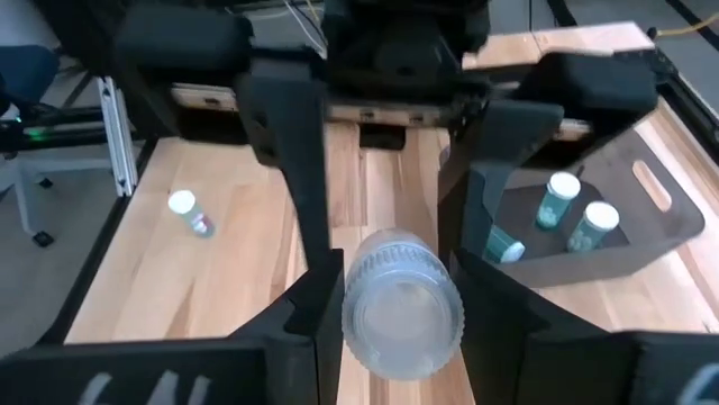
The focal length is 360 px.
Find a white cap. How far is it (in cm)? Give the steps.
Location: (565, 186)
Edge pixels: (550, 178), (578, 192)
Span in pixels = √((578 - 550)² + (192 - 178)²) = 31 px
True span ≈ 2.8 cm
Depth = focal length · true span / span in pixels = 360 · 2.8 / 31 = 32.5 cm
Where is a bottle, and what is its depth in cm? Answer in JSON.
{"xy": [402, 311], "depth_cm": 8.7}
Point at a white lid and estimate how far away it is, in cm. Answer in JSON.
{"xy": [181, 203], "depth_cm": 38.3}
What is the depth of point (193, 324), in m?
0.36
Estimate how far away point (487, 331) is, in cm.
7.5
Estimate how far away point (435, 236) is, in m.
0.40
